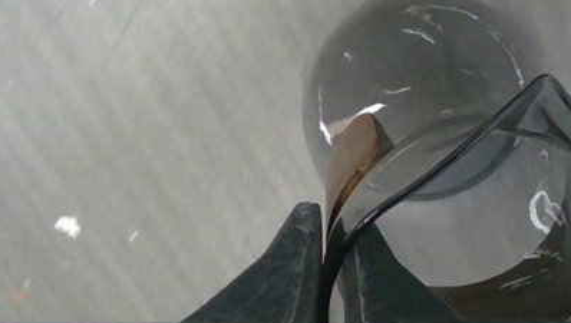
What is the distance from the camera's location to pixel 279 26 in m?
0.230

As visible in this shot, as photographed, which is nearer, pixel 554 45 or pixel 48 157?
pixel 554 45

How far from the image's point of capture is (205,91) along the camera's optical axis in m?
0.243

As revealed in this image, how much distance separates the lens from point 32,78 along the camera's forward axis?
0.809 ft

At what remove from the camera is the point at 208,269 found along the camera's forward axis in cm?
27.7

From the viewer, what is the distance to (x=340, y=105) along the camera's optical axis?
240mm

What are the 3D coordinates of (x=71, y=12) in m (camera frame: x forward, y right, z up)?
(0.234, -0.078, 0.055)

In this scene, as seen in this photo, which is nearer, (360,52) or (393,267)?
(393,267)

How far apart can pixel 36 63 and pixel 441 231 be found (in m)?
0.173

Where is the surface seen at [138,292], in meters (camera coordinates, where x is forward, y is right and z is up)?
(0.285, -0.064, -0.058)

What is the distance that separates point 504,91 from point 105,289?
191 millimetres

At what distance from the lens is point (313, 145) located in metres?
0.249

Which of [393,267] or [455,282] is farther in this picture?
[455,282]

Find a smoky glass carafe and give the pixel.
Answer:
(491, 181)

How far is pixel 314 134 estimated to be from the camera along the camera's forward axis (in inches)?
9.71

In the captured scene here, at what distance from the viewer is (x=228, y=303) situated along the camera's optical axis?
0.291 feet

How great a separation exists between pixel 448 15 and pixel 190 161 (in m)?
0.117

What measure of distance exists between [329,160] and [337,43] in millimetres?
48
